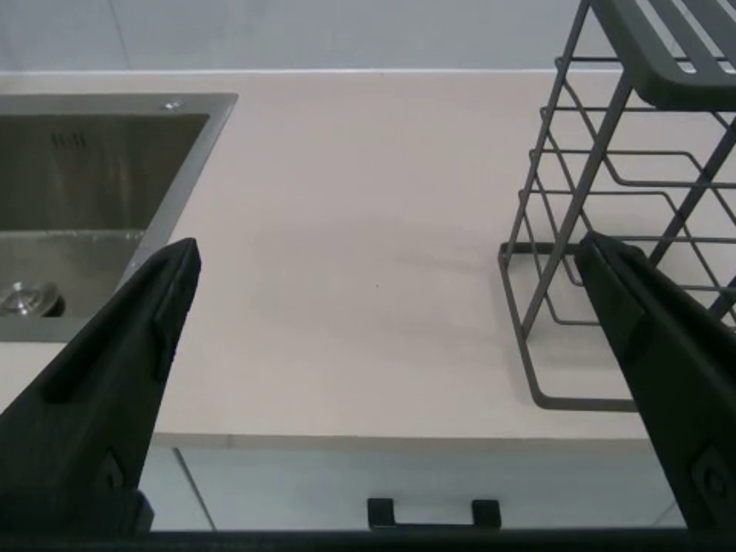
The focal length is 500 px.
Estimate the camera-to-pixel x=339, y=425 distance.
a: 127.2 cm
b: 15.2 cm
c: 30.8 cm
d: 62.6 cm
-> c
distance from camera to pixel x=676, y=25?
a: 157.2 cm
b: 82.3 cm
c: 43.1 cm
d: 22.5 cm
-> d
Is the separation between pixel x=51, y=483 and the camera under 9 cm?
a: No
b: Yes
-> b
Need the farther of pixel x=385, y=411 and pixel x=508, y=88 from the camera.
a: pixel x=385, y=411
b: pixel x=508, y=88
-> b
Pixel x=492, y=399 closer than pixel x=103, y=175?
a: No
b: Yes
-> b
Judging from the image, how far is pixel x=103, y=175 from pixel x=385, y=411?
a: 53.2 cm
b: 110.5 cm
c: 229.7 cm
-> a
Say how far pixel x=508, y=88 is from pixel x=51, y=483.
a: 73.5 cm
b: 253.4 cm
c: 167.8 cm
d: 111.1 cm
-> a
